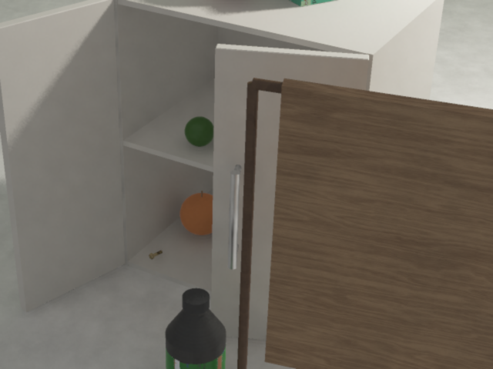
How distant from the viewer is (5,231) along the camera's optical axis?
1389 mm

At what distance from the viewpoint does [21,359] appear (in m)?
1.143

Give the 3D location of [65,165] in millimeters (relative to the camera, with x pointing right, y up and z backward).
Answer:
(-231, 24, -1169)

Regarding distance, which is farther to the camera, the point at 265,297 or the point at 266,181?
the point at 265,297

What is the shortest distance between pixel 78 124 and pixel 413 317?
19.84 inches

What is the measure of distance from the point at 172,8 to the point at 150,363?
439 mm

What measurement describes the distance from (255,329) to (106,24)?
428 millimetres

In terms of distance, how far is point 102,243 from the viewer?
1.273 m

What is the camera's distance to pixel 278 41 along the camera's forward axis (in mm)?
1334

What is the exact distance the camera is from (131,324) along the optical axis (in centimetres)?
120.8

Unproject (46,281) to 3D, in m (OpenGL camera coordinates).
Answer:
(-0.267, -0.130, -1.224)

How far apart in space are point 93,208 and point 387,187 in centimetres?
52.2

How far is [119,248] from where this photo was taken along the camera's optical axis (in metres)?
1.302

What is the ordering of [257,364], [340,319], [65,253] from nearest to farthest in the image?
[340,319]
[257,364]
[65,253]

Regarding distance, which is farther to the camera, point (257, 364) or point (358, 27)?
point (257, 364)

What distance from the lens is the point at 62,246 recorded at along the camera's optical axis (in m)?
1.220

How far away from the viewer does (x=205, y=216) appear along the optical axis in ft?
4.424

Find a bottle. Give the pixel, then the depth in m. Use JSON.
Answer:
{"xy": [196, 335], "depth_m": 0.992}
